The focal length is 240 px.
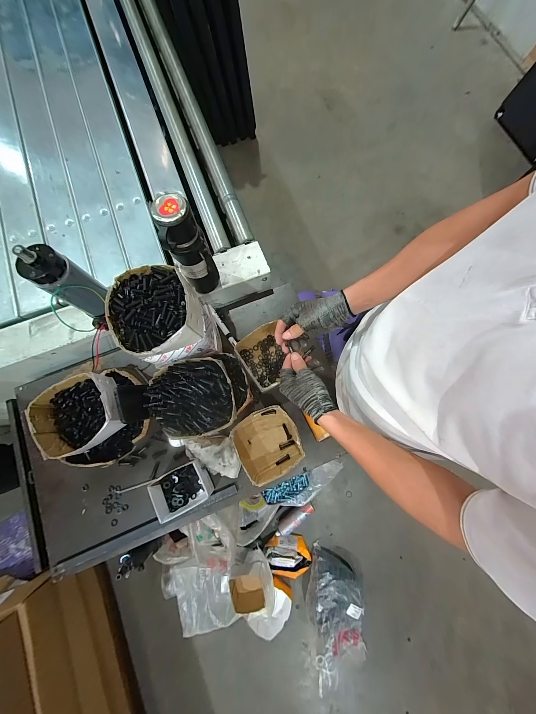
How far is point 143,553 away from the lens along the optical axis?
611mm

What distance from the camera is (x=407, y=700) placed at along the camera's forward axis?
0.97 m

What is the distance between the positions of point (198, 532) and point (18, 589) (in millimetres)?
692

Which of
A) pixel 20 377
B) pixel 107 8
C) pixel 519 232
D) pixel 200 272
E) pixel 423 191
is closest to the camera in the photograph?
pixel 519 232

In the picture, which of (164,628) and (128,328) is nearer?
(128,328)

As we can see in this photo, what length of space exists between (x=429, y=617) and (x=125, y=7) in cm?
254.7

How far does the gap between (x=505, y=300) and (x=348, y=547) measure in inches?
50.16

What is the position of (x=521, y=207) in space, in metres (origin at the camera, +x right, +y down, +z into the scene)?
(0.249, -0.147, 0.239)

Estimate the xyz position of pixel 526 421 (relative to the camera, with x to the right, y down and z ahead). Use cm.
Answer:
(18.8, 4.7, 17.8)

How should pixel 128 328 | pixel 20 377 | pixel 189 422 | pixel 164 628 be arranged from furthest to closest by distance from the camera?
pixel 164 628, pixel 20 377, pixel 189 422, pixel 128 328

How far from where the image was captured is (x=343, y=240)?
5.163 feet

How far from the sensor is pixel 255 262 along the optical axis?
0.65 m

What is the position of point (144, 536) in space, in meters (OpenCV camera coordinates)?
(-0.292, 0.424, 0.575)

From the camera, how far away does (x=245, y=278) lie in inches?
25.03

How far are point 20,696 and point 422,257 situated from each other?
4.873 ft

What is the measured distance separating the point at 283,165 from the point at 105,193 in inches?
48.90

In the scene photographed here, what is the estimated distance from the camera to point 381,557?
3.556 feet

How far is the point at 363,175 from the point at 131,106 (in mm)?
1358

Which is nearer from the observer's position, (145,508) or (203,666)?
(145,508)

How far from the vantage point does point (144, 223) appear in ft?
2.19

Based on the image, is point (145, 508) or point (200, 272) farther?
point (145, 508)

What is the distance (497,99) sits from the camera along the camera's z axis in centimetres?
172.5

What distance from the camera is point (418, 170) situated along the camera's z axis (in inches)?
64.55
